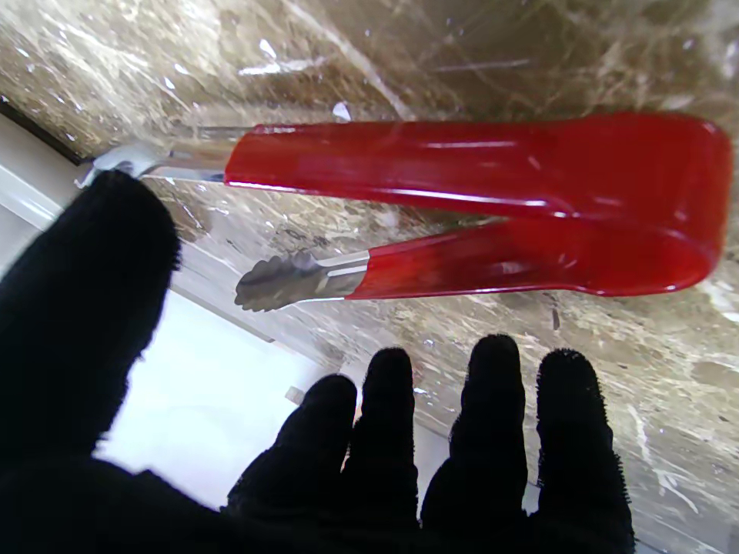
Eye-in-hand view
<question>Does the spot at [724, 168] lie beyond 200 millimetres of the camera? (Y/N)</question>
<answer>N</answer>
<question>What's the spatial distance between the spot at [23, 104] and the spot at [698, 358] (millimeters)?</question>
<answer>358 millimetres</answer>
<question>How far from the spot at [446, 32] is the spot at [621, 406] (millimeters)?</question>
<answer>187 millimetres</answer>
<question>Of the two, the spot at [724, 518] and the spot at [698, 358], which is closest to the camera?</question>
<answer>the spot at [698, 358]</answer>
